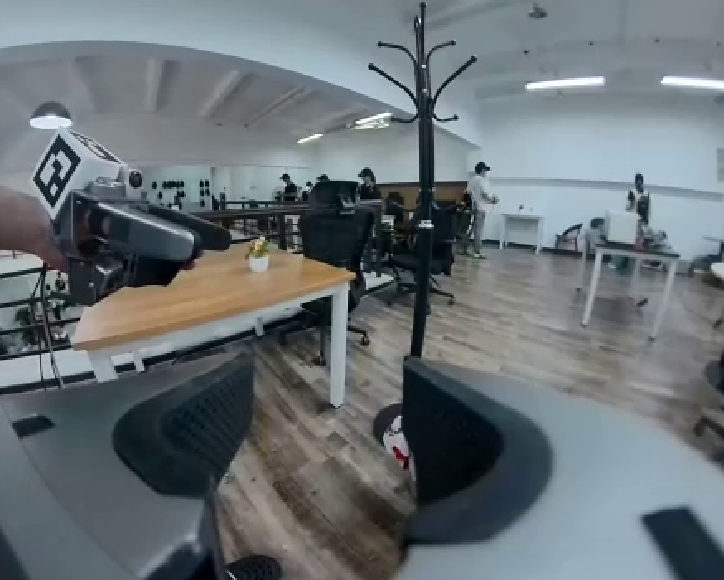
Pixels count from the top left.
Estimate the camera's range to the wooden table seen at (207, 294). 0.770 m
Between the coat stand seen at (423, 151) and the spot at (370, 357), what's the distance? 1.366 m
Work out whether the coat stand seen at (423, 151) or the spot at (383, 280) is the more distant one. the spot at (383, 280)
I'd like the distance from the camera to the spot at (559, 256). 4.278 m
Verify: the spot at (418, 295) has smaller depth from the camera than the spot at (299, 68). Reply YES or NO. YES
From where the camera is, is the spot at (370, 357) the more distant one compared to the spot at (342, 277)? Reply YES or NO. YES
